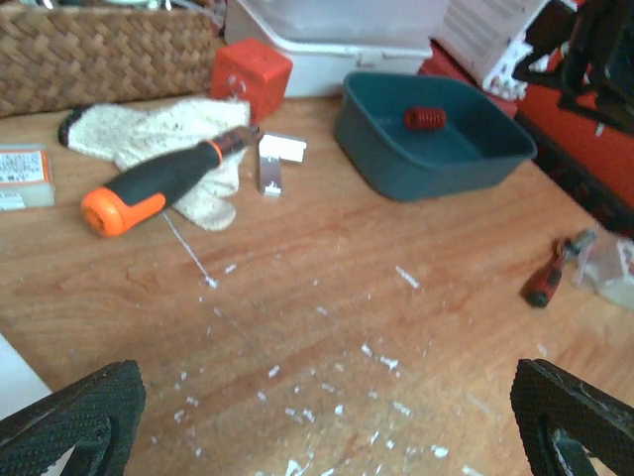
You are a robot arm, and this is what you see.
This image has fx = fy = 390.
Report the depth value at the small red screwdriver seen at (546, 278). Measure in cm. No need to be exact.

40 cm

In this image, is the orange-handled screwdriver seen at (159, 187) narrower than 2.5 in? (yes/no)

yes

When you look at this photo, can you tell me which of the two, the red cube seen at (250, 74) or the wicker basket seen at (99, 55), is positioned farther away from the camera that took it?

the red cube

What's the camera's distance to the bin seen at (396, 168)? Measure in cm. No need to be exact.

38 cm

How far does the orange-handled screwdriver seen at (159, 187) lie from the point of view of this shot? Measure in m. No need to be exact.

0.27 m

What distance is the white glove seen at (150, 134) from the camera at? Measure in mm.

338 mm

